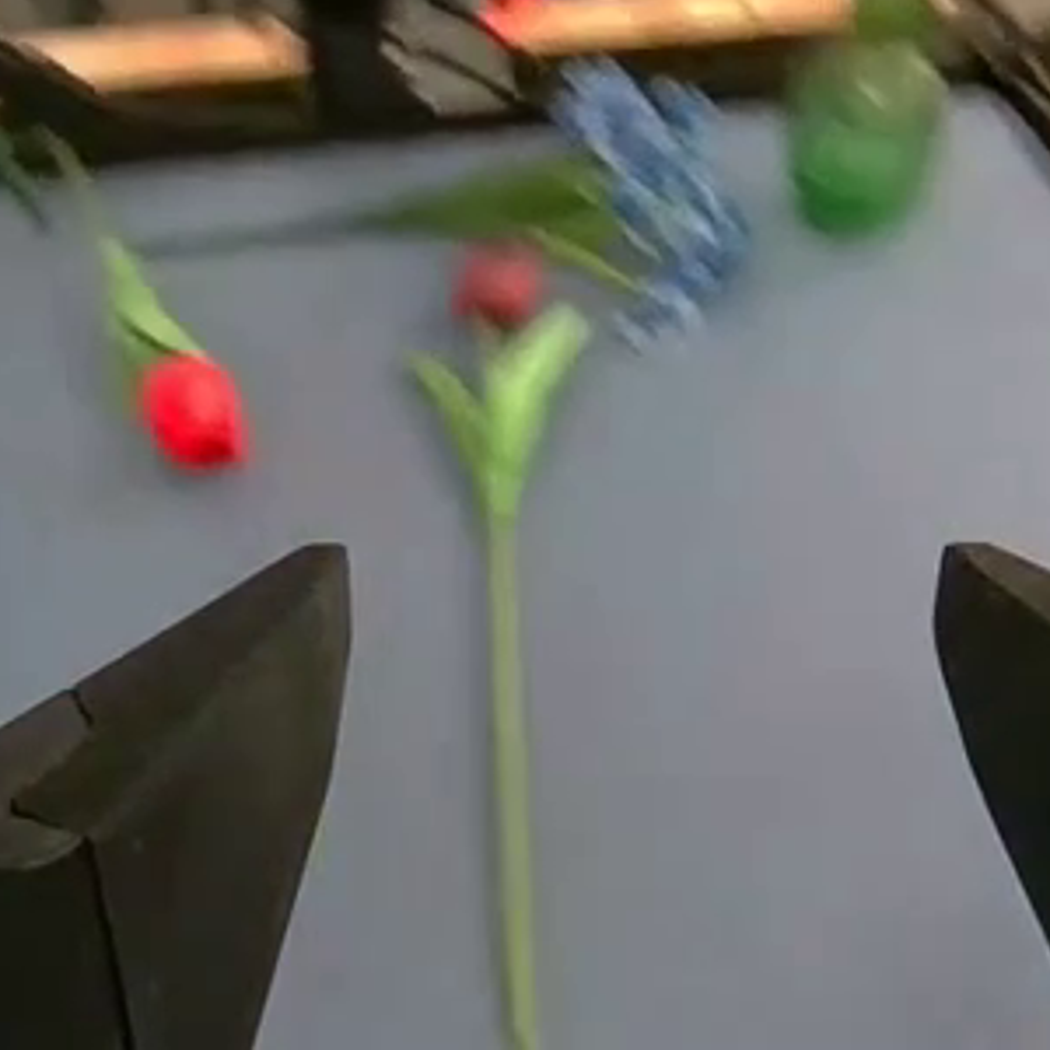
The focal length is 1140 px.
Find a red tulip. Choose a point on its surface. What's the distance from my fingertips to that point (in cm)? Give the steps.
Where the fingertips would meet: at (674, 601), depth ≈ 10.9 cm
Red tulip: at (194, 407), depth ≈ 42.4 cm
Forward = object depth − fingertip depth = 42.4 − 10.9 = 31.5 cm
Right of the fingertips ≈ -14.8 cm
Down from the fingertips ≈ -1.8 cm
Total distance = √(forward² + right² + down²) = √(31.5² + (-14.8)² + (-1.8)²) = 34.9 cm
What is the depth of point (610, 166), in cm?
52.2
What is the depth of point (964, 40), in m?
0.660
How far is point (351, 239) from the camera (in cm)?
55.6
